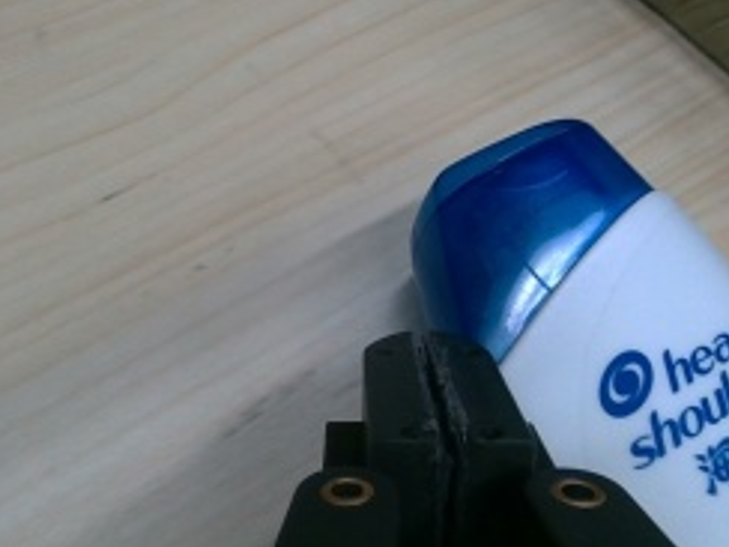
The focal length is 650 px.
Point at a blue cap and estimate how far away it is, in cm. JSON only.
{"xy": [524, 201], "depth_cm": 11.5}
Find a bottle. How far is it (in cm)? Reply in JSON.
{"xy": [673, 396], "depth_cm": 10.7}
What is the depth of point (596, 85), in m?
0.167
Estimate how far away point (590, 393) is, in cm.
10.9
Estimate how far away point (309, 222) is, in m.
0.141
